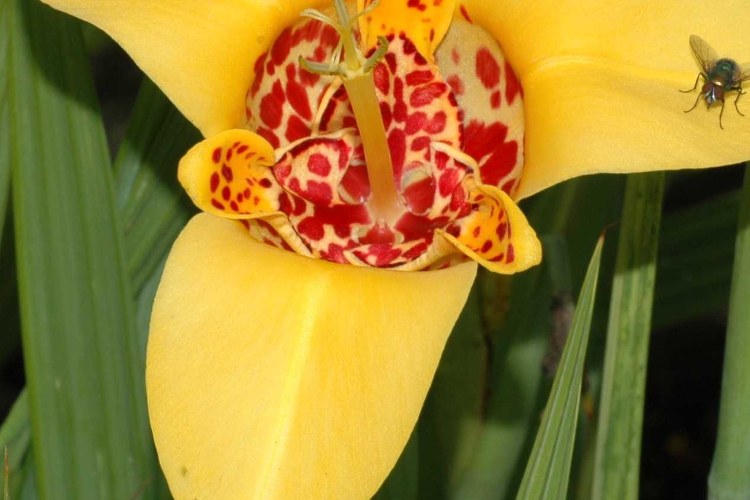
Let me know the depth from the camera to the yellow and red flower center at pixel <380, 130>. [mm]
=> 243 mm.
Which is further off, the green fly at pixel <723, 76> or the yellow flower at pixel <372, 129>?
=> The yellow flower.
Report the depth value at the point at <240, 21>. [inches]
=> 9.3 in.
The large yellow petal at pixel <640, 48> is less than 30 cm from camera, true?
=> Yes.
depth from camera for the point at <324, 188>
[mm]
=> 256 mm.
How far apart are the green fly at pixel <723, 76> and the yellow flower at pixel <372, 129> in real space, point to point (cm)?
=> 5.0 cm.
